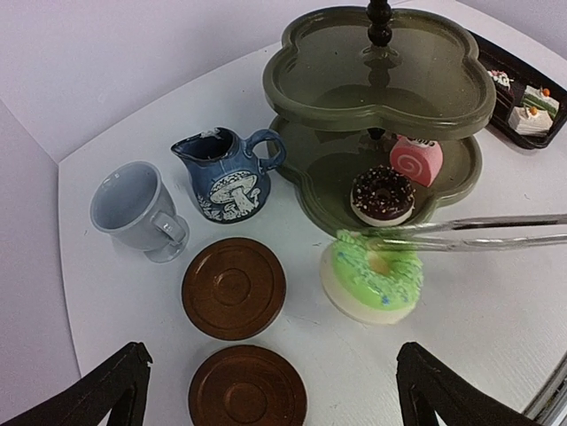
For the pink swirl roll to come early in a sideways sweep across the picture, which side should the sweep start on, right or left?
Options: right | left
right
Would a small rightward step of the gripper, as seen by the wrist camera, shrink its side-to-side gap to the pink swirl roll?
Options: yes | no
yes
